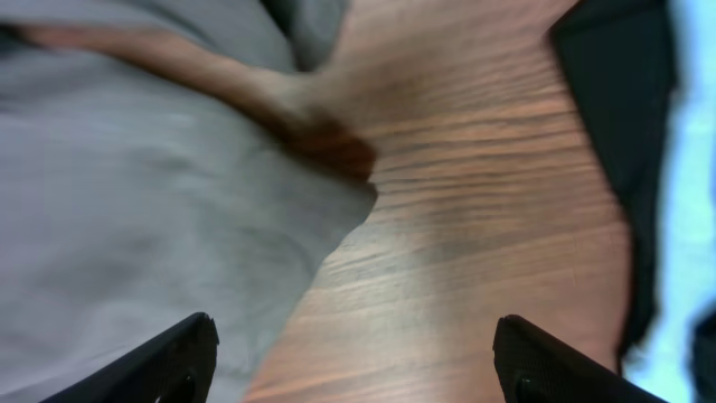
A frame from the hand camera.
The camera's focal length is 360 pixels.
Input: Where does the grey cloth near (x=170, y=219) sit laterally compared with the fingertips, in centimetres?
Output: 10.5 cm to the left.
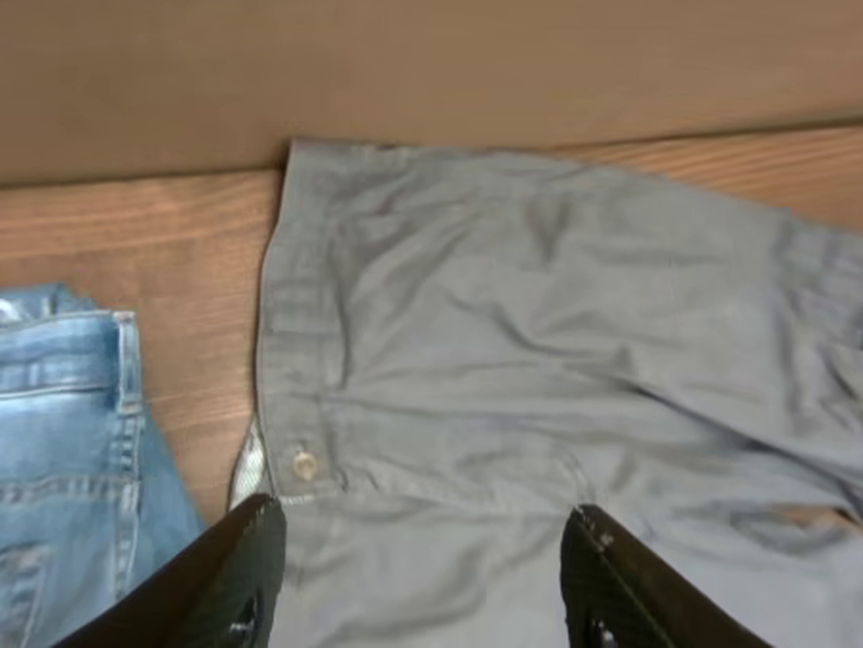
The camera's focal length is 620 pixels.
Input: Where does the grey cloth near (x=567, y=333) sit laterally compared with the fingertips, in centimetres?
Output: 10.1 cm to the right.
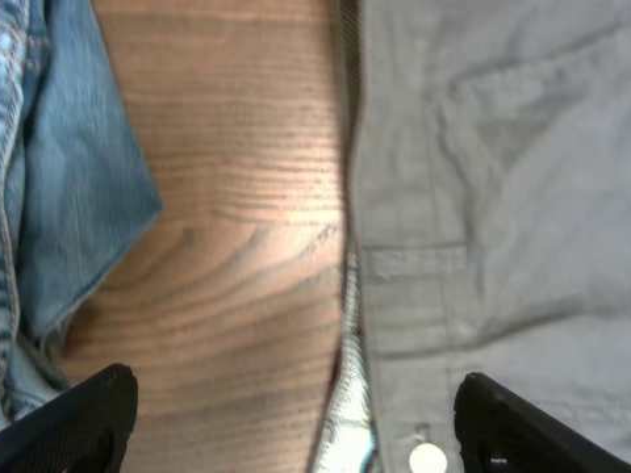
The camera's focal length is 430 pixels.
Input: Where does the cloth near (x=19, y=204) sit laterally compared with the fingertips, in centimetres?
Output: 9.4 cm to the left.
